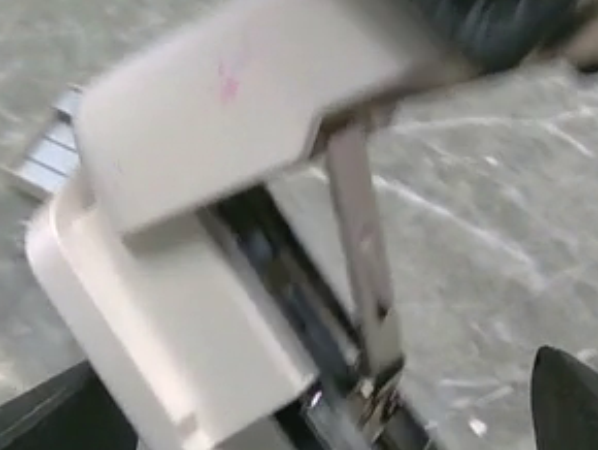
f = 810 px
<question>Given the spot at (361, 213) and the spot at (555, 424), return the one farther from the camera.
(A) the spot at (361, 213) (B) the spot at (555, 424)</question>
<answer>(B)</answer>
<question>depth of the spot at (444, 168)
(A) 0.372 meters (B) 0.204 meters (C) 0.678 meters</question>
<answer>(A)</answer>
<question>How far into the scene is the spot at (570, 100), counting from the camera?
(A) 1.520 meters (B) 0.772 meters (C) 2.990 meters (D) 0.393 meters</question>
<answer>(D)</answer>
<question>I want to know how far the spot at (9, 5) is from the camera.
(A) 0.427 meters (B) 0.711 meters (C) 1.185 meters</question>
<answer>(A)</answer>
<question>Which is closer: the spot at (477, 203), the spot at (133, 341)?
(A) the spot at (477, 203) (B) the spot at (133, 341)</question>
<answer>(B)</answer>
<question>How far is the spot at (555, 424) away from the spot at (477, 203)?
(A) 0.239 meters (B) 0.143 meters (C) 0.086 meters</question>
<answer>(A)</answer>
